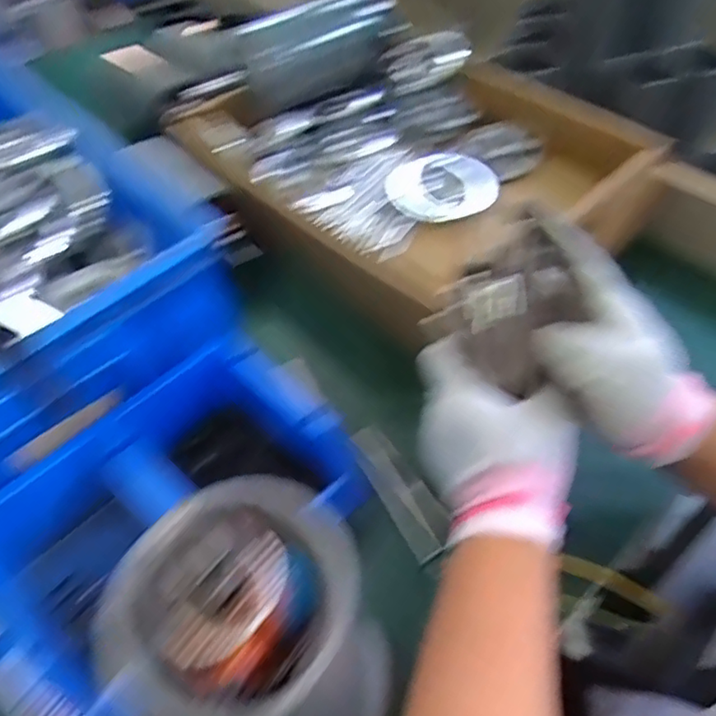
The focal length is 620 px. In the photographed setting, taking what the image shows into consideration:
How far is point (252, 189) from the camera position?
50.6 centimetres

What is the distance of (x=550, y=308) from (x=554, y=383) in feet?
0.138

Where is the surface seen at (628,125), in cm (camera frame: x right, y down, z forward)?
(22.5, -19.3, 51.2)

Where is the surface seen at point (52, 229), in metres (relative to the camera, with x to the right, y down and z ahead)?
(-0.234, -0.099, 0.472)

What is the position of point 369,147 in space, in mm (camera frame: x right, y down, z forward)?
(12, -204, 599)

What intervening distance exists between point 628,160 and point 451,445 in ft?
1.127

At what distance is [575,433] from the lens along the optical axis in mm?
346

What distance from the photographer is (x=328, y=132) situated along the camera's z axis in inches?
23.37

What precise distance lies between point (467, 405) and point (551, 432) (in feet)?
0.159

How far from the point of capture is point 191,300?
42.8cm

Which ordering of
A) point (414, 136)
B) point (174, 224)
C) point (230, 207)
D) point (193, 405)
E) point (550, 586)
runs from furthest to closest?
point (414, 136)
point (230, 207)
point (174, 224)
point (193, 405)
point (550, 586)

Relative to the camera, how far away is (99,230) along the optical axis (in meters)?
0.480

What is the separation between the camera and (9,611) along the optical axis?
394 millimetres

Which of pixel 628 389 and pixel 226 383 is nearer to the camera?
pixel 628 389

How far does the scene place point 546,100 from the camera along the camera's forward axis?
1.848 feet

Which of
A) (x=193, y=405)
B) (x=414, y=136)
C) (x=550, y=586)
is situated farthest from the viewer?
(x=414, y=136)

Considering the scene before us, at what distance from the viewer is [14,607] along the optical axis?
39.5 centimetres

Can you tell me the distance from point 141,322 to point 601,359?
29.1cm

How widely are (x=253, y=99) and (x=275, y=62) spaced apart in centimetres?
4.7

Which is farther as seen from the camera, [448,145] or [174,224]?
[448,145]

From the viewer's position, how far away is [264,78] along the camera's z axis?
556 millimetres

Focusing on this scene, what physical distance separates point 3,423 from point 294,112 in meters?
0.393
